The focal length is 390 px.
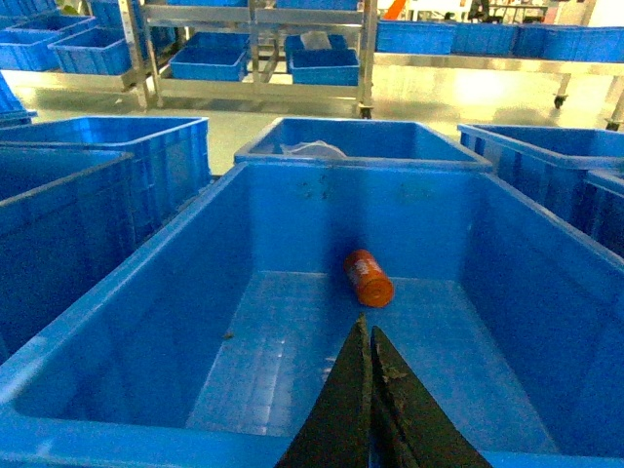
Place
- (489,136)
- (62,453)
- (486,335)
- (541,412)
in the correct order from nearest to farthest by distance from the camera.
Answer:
(62,453) < (541,412) < (486,335) < (489,136)

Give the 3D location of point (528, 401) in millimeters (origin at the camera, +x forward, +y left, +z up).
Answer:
(357, -191, -145)

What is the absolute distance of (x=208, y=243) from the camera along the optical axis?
358mm

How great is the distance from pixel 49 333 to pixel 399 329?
1.168 ft

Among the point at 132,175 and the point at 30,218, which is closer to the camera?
the point at 30,218

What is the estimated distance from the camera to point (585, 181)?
52.7cm

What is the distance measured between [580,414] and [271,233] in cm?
37.8

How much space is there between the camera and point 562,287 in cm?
31.5

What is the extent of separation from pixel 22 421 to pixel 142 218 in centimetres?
52.9

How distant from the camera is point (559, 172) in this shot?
54.6 cm

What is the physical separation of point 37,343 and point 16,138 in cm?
78.9

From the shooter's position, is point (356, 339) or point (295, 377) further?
point (295, 377)

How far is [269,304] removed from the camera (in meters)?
0.485

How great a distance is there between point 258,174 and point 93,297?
0.326 metres

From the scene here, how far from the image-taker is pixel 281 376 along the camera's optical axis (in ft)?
1.250

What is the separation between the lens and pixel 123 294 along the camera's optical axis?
8.41 inches

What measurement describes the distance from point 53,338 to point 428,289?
448 mm

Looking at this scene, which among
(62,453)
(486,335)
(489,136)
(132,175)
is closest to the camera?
(62,453)

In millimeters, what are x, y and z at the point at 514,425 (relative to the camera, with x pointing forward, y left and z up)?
(336, -167, -157)

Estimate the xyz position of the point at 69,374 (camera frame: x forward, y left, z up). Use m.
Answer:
(0.172, 0.110, -0.058)

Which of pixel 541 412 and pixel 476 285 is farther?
pixel 476 285

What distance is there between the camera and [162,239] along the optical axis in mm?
269

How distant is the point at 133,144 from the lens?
0.600 m
